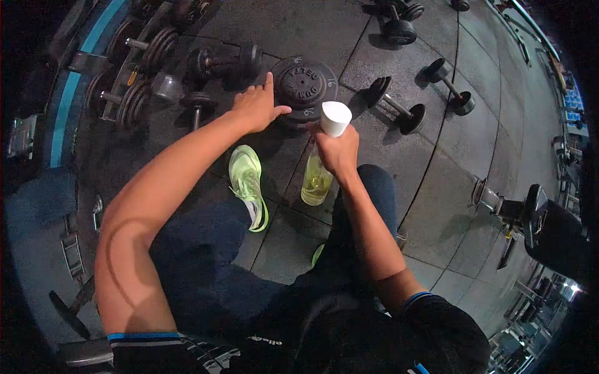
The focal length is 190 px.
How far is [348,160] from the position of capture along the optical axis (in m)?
0.332

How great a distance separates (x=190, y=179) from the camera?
22.2 cm

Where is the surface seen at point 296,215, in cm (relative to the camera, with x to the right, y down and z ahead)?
(-1.3, 9.2, 70.7)

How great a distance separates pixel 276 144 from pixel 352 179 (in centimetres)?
39.0

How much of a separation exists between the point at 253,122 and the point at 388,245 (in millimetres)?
343

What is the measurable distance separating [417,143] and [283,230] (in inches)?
25.71

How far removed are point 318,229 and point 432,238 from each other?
1.891 feet

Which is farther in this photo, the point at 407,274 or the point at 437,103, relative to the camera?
the point at 437,103

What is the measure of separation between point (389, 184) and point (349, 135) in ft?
1.526

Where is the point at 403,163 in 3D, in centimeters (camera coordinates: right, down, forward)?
(41.6, -10.9, 69.2)

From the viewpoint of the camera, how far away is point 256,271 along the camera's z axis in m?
0.745

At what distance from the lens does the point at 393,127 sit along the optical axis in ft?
2.172

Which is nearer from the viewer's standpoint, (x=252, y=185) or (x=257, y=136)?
(x=252, y=185)

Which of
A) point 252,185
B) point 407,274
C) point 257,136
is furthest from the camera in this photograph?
point 257,136

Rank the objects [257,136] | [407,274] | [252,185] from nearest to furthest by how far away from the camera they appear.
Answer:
[407,274], [252,185], [257,136]

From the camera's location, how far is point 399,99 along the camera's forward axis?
25.07 inches

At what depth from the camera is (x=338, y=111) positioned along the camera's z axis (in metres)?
0.296

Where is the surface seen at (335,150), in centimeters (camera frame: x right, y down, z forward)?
(6.2, -6.9, 32.4)

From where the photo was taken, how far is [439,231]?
2.468ft

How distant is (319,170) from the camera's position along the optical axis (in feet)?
1.445

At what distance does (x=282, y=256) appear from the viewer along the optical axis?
2.385ft

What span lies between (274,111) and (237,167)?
1.001ft
